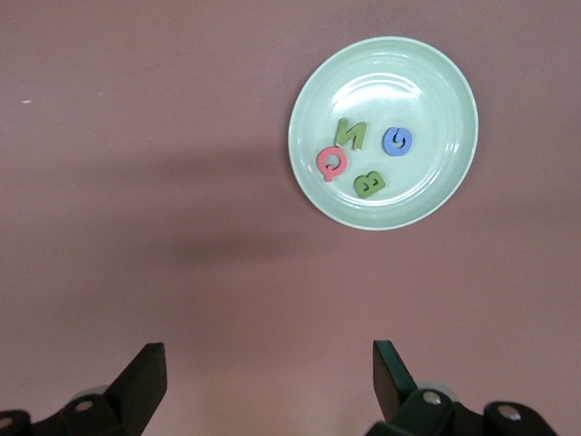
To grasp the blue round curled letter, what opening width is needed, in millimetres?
Approximately 32 mm.

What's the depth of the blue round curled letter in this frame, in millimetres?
Approximately 377 mm.

